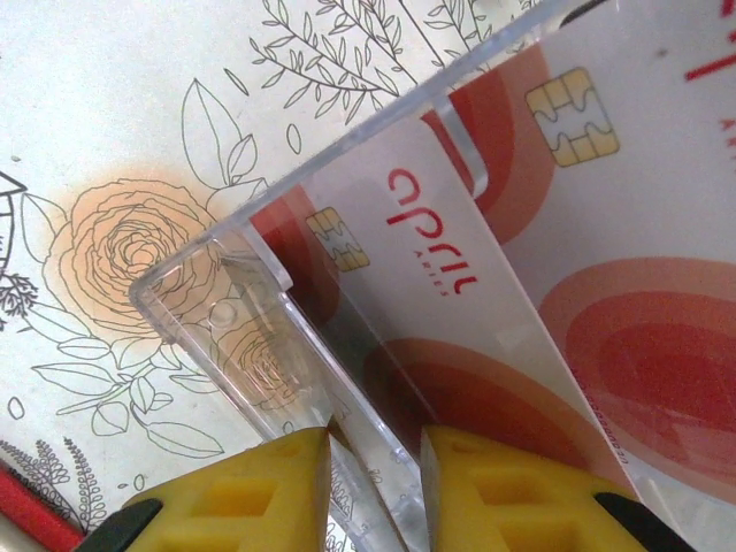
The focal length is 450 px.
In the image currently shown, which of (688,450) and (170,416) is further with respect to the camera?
(170,416)

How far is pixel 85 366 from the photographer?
0.358ft

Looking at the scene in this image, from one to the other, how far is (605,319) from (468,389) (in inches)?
0.96

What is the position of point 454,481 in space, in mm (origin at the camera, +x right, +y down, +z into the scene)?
(13, 31, 67)

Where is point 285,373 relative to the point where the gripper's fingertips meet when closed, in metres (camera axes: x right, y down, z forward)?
(-0.025, -0.009, 0.031)

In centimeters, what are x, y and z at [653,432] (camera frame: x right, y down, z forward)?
(4.9, 2.7, 7.7)

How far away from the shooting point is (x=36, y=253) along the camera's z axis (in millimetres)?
103

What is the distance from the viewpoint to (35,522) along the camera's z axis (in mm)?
108

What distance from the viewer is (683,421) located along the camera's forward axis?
0.071m

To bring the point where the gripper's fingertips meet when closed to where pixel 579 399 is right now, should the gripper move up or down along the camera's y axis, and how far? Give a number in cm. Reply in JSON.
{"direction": "up", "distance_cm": 1.8}

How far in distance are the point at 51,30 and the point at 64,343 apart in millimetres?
71

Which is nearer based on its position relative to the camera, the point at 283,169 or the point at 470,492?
the point at 470,492

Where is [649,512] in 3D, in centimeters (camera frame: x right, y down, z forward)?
(3.7, 3.1, 5.9)

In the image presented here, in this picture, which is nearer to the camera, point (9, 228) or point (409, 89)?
point (9, 228)

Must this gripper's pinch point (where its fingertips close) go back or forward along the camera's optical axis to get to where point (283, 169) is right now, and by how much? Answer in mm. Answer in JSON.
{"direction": "forward", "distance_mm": 22}

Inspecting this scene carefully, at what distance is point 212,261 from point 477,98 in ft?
0.261

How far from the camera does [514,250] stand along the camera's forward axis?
0.072m

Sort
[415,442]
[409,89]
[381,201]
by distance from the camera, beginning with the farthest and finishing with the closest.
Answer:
[409,89]
[415,442]
[381,201]

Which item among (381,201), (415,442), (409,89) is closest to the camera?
(381,201)

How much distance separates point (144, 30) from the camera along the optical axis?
0.102 meters

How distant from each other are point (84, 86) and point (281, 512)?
0.100m

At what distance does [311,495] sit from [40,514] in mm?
86

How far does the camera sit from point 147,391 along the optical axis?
11.4 cm

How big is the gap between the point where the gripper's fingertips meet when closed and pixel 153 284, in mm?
67

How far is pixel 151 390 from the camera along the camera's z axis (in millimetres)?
114

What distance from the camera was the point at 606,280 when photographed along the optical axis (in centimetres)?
6.5

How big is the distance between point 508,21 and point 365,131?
0.098m
